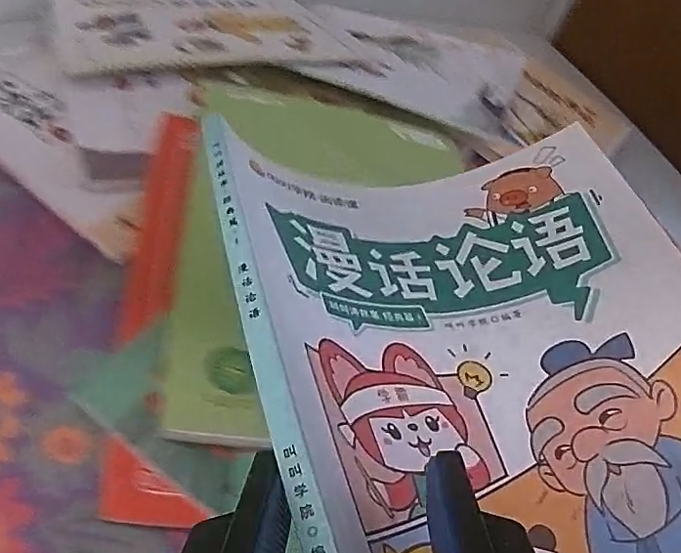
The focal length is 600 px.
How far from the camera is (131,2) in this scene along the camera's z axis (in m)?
0.431

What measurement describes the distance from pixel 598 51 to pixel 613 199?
22.03 inches

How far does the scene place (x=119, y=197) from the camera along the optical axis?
0.288 metres

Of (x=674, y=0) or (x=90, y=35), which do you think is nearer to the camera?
(x=90, y=35)

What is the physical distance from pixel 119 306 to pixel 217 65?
0.207 meters

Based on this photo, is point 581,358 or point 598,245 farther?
point 598,245

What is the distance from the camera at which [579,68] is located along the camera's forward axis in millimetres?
680

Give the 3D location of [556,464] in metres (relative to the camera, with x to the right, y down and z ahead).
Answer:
(0.058, 0.050, 0.148)

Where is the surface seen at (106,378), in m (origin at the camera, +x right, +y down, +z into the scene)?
(-0.093, 0.040, 0.224)

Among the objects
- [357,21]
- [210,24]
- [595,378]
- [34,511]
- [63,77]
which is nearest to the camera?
[595,378]

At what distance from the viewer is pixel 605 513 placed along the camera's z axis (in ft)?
0.464

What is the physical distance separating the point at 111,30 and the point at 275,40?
4.77 inches

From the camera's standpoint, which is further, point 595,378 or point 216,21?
point 216,21

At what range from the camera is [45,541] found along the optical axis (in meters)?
0.176

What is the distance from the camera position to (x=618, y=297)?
17.7 cm

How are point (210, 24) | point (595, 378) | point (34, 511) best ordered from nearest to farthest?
point (595, 378) → point (34, 511) → point (210, 24)

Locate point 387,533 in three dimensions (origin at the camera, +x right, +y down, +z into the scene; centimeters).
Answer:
(1.0, 5.5, 12.1)

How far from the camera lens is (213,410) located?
0.720 ft

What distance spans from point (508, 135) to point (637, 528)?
35.3 centimetres

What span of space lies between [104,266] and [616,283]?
217 mm

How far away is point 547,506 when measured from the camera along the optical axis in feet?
0.466

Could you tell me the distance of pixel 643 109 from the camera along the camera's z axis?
611 millimetres

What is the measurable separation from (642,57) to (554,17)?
0.139m
